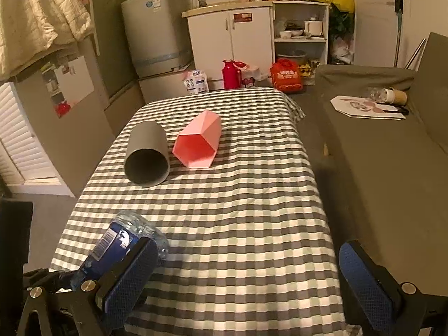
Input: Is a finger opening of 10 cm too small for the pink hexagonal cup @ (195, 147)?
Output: No.
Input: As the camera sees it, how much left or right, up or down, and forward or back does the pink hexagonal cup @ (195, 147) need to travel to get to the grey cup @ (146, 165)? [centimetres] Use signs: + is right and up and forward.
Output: -8.7, -2.6, 0.2
